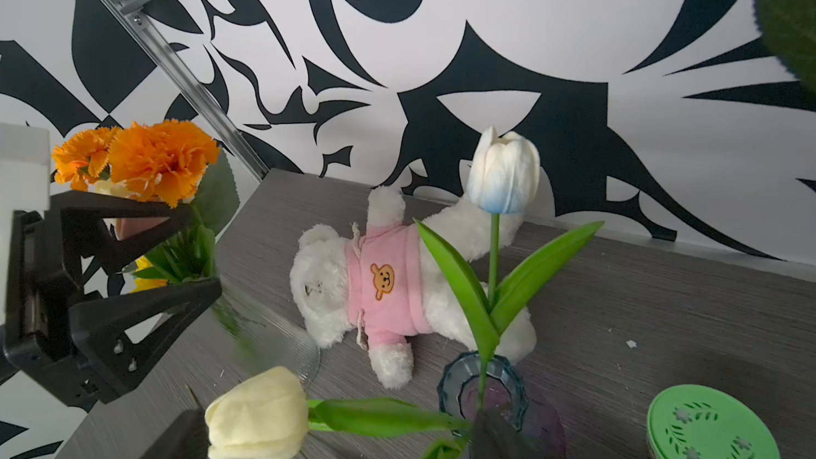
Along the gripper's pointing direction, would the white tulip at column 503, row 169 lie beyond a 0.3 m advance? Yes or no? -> no
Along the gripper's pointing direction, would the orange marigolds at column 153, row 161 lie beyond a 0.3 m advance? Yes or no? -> no
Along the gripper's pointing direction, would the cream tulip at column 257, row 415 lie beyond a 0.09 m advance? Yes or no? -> no
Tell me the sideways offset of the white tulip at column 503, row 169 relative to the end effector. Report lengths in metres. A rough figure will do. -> 0.08 m to the right, more or less.
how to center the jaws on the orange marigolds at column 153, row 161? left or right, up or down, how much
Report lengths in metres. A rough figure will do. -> Translate 0.14 m to the left and 0.00 m up.
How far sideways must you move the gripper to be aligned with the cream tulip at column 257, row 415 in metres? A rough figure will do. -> Approximately 0.04 m to the left.
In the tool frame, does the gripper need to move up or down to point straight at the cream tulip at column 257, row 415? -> For pointing at the cream tulip at column 257, row 415, the required vertical shift in the end effector's frame is down.
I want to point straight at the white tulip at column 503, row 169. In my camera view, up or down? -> Shift up.
